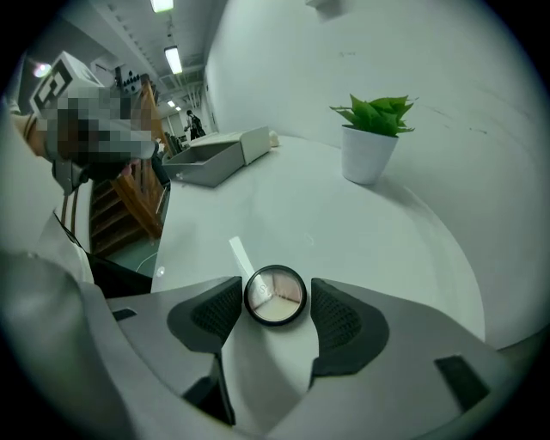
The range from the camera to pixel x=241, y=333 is 9 centimeters.
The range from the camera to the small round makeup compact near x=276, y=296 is 9 centimeters.
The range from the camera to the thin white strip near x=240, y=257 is 14 centimeters.
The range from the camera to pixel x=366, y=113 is 15 centimeters.
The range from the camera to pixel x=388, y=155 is 17 centimeters.
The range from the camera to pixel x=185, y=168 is 26 centimeters.
